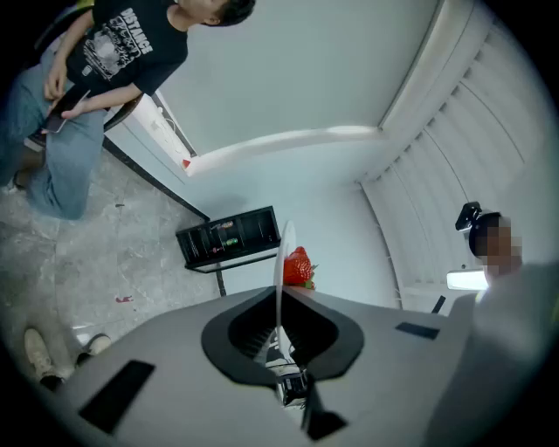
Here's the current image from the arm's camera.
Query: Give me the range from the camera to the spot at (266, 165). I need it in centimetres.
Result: 120.9 cm
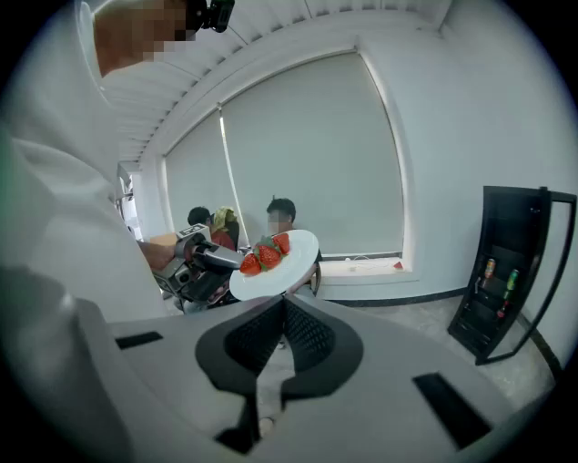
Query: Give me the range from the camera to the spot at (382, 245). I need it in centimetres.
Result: 111.4 cm
